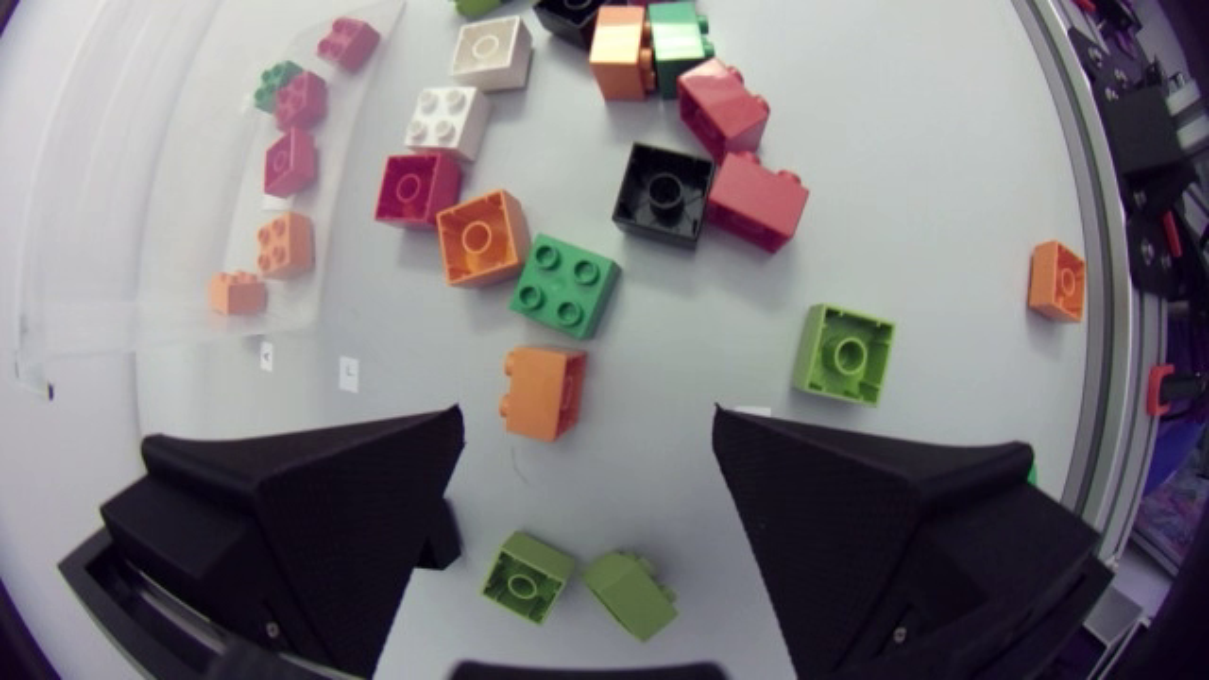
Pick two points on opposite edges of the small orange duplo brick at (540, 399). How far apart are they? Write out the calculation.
True size ≈ 3.2 cm
Opposite edges: (536, 437), (547, 347)
Apparent size = √((547 − 536)² + (437 − 347)²) = 91 px
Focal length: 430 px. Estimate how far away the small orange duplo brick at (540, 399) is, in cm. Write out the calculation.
Distance from the camera = focal length × true size ÷ apparent size = 430 × 3.2 ÷ 91 = 15.1 cm
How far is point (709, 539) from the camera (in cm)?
15.8
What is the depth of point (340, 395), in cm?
20.5
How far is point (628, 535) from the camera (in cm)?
16.6
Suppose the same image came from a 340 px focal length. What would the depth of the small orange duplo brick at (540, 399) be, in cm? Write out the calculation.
Distance from the camera = focal length × true size ÷ apparent size = 340 × 3.2 ÷ 91 = 12.0 cm
